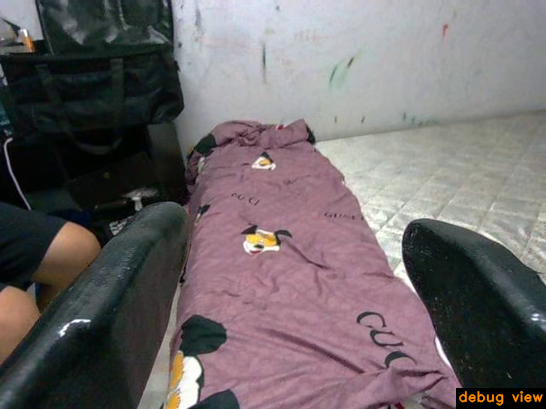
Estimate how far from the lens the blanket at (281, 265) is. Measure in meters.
0.696
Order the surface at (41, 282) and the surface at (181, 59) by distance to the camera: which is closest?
surface at (41, 282)
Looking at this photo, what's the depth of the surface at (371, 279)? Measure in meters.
0.624
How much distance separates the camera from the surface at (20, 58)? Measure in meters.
0.887
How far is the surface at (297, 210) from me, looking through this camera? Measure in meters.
0.899
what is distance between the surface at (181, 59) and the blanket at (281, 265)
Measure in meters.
0.965
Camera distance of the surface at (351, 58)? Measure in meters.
1.360
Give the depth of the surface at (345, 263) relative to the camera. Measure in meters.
0.674
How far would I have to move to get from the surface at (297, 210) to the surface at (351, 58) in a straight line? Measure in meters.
0.787
